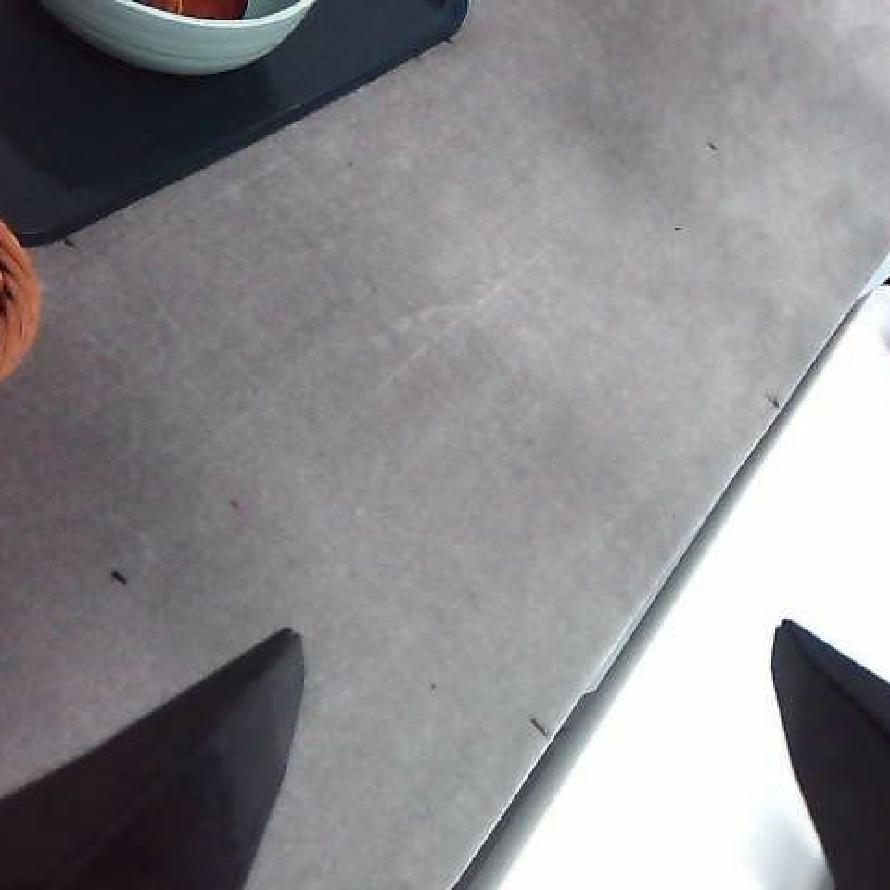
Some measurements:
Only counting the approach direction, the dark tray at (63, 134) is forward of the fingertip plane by 22 centimeters.
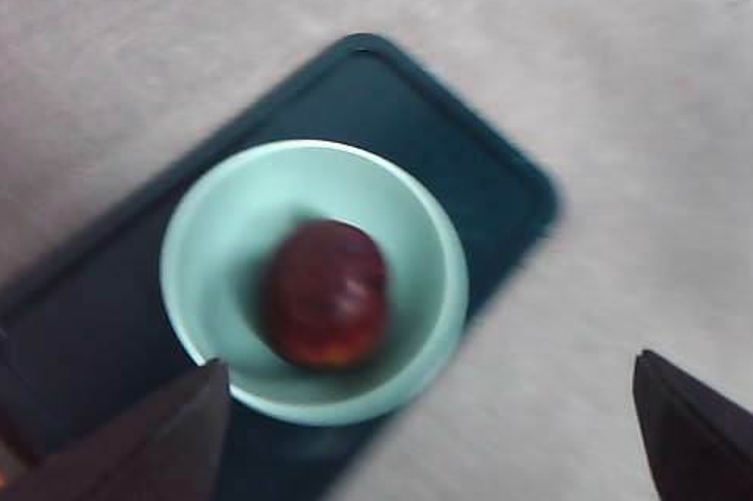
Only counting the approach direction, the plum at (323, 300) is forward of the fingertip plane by 17 centimeters.
